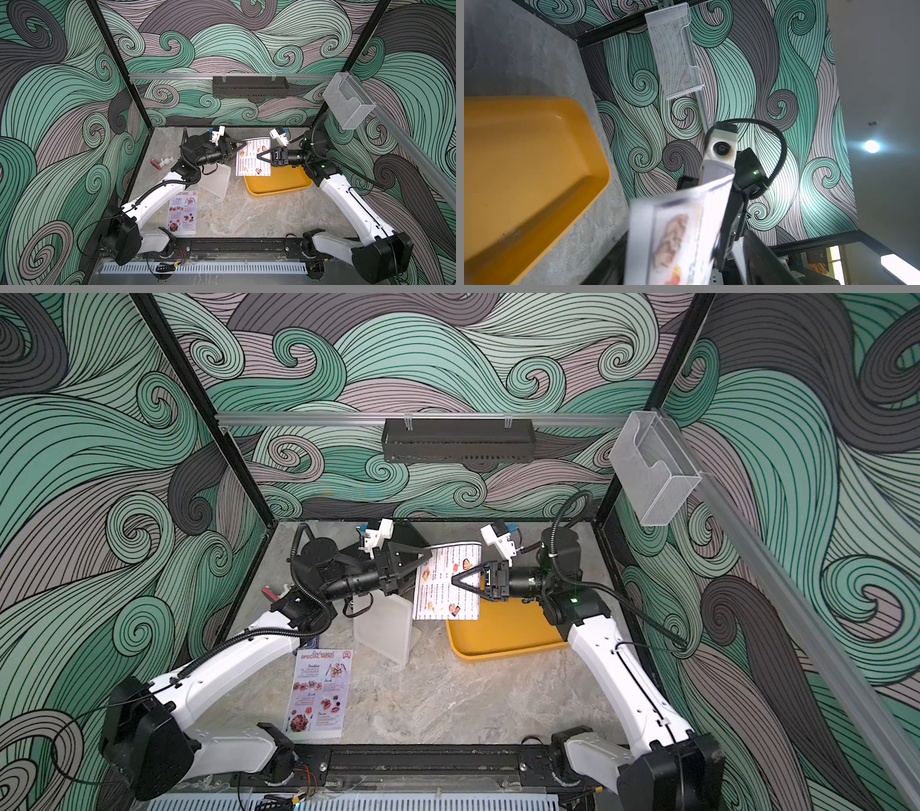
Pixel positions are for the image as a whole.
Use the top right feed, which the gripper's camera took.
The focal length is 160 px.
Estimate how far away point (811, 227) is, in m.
0.73
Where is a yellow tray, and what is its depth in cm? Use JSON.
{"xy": [526, 160], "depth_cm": 34.4}
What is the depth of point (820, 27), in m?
0.60
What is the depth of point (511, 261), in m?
0.27
